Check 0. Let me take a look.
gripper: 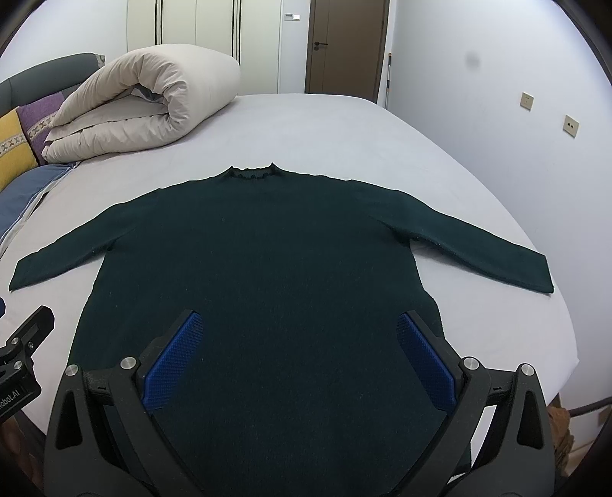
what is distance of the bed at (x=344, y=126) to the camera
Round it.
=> about 32 inches
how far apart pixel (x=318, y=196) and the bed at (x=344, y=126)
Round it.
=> about 21 inches
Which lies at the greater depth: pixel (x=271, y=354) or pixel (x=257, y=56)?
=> pixel (x=257, y=56)
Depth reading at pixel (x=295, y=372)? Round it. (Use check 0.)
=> about 9 inches
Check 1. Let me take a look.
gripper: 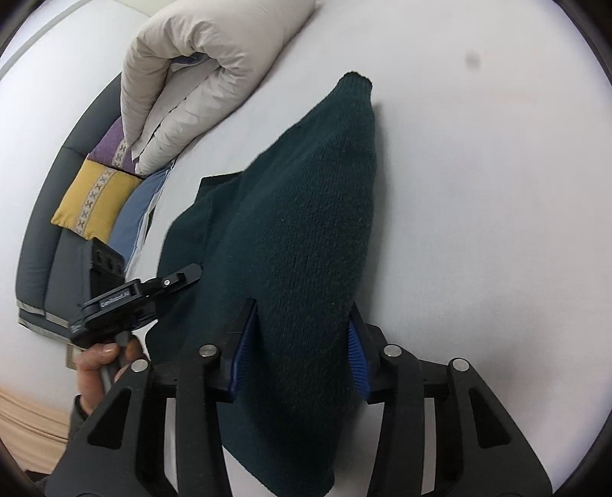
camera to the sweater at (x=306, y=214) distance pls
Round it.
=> about 5 inches
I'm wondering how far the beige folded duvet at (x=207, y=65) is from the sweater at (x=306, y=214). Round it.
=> about 23 inches
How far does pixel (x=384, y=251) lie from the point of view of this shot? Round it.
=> about 5 inches
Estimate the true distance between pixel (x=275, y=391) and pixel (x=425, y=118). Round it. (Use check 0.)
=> about 94 inches
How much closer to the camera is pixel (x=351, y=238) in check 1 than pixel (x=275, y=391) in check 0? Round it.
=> 4 inches
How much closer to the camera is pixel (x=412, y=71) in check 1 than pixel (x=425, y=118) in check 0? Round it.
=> 62 inches
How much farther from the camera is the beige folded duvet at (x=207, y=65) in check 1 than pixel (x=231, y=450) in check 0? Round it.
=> 10 inches
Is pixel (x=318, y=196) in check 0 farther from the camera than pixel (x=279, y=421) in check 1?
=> yes
